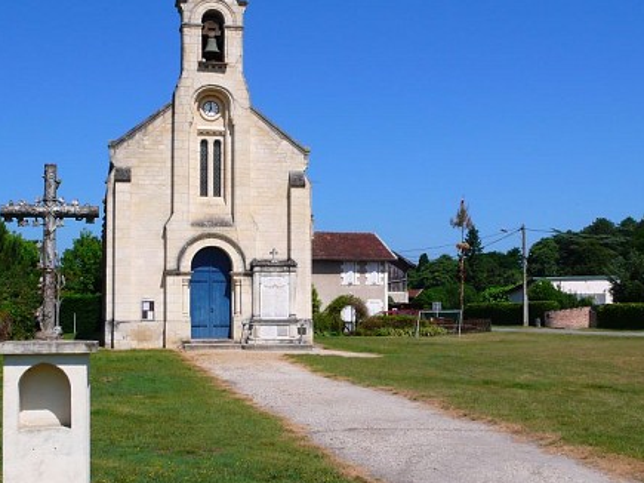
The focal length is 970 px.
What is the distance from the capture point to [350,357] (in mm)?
29888

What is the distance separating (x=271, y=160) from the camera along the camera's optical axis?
35.5 m

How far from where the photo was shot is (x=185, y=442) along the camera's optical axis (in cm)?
1288

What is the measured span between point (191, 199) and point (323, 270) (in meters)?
31.7

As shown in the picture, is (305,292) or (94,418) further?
(305,292)

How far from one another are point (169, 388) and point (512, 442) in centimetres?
886

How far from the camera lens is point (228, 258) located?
3471 centimetres

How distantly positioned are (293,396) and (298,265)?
16.0 metres

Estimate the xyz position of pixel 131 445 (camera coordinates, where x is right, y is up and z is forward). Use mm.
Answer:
(-2480, -2642, 12495)

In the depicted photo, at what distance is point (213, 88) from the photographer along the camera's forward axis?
115ft

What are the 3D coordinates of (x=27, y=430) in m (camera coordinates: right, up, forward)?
(-2.35, -1.51, 7.66)

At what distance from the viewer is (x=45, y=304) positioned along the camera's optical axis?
29.9 ft

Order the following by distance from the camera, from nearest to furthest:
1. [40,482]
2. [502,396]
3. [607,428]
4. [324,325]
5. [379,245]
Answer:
[40,482], [607,428], [502,396], [324,325], [379,245]

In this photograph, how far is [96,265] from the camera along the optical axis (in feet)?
240

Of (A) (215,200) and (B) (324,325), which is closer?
(A) (215,200)

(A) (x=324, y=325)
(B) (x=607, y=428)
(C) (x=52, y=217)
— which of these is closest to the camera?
(C) (x=52, y=217)

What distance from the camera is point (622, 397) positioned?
1838 cm

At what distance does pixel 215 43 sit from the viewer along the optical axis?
35.7m

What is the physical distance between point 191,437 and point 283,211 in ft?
73.3

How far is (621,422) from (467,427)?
2.30 meters

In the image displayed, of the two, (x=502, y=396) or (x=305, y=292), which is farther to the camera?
(x=305, y=292)

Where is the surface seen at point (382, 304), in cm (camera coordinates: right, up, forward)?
(415, -432, 6660)

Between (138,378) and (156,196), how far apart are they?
43.5 feet
